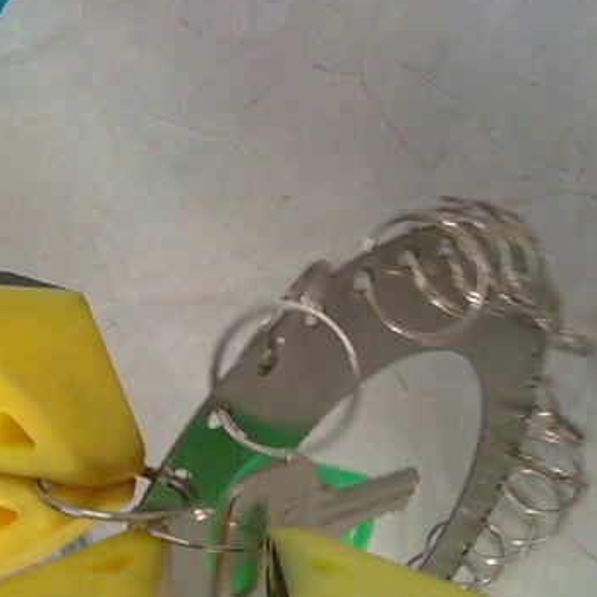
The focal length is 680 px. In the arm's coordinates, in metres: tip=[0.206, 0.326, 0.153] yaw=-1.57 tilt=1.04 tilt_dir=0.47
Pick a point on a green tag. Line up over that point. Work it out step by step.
Green tag: pixel (213, 457)
Spot straight below the gripper: (516, 580)
Gap right in the image ≈ 0.000 m
Gap up in the image ≈ 0.015 m
Image right, in the arm's axes = (cos(yaw), sin(yaw)) = (cos(-1.57), sin(-1.57)) = (0.001, -1.000)
Image up, in the arm's axes = (-sin(yaw), cos(yaw)) = (1.000, 0.001)
Move = gap right * image right + gap up * image up = 0.000 * (0.001, -1.000) + 0.015 * (1.000, 0.001) = (0.015, 0.000) m
Target = tip + move = (0.206, 0.326) + (0.015, 0.000) = (0.221, 0.326) m
Length of the move = sqrt(0.015^2 + 0.000^2) = 0.015 m
Lined up before moving (within 0.02 m)? 0.015 < 0.02, so yes
